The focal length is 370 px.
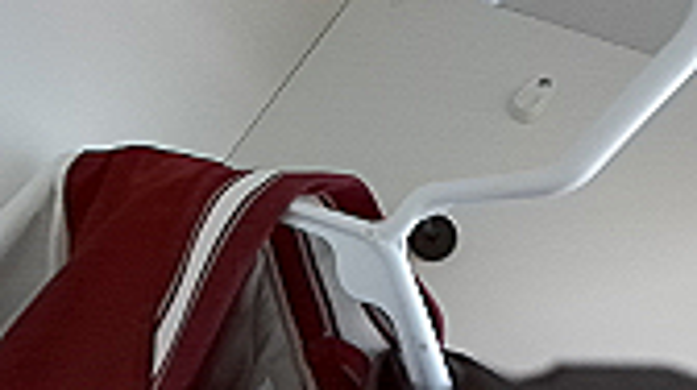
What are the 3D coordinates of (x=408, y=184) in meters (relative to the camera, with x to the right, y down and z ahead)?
(0.062, -0.020, 0.355)

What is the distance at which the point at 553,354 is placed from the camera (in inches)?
11.13

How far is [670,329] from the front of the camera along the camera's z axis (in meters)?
0.28

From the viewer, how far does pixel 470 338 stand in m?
0.30

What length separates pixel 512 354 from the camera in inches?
11.36

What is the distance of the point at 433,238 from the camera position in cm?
32.6

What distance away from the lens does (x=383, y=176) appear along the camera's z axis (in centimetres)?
36.4

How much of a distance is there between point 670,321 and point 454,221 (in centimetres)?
17.7

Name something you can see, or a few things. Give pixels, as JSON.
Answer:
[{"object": "hanger", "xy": [383, 242]}]

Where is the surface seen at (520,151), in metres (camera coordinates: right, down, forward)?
(0.162, -0.050, 0.340)

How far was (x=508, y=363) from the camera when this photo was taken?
0.29 m

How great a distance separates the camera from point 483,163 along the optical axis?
1.128ft
